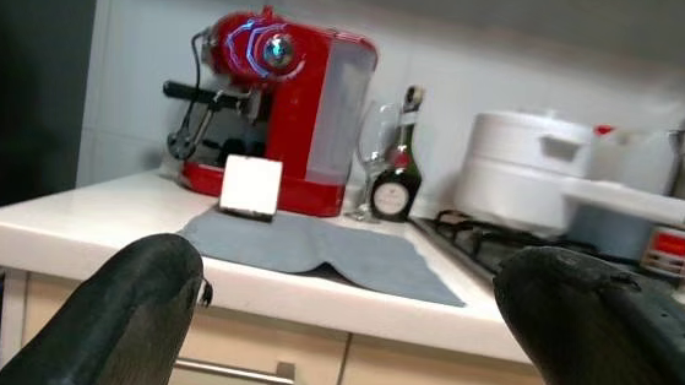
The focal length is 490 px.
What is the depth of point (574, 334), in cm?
7.9
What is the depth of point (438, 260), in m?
0.645
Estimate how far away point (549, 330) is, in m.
0.086
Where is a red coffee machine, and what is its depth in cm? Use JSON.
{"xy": [298, 79], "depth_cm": 74.5}
